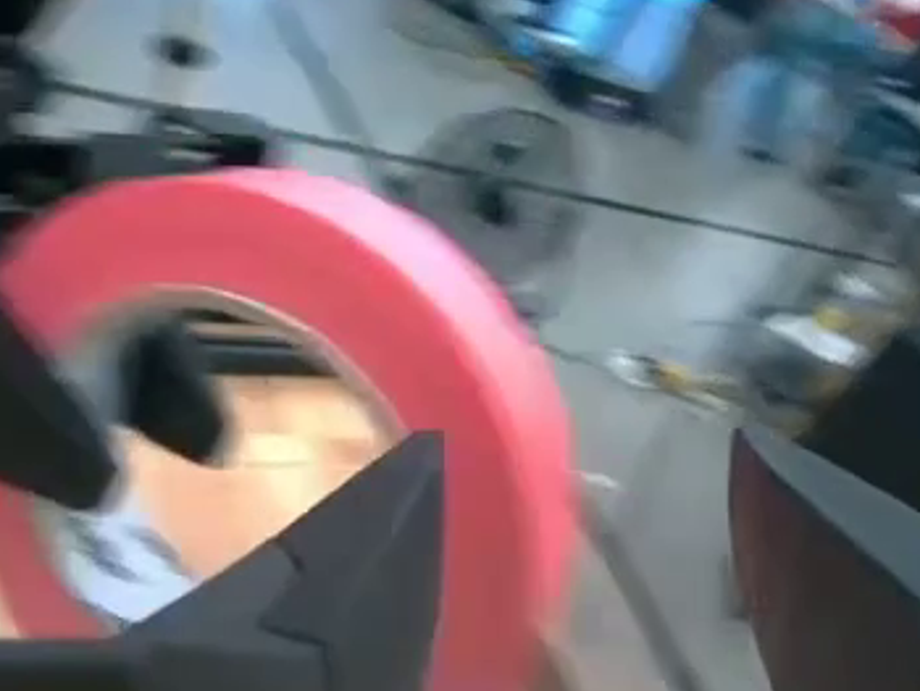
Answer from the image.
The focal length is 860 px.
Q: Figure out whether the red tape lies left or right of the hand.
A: Left
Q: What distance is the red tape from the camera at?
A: 137 mm
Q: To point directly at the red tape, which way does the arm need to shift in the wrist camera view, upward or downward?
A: Up
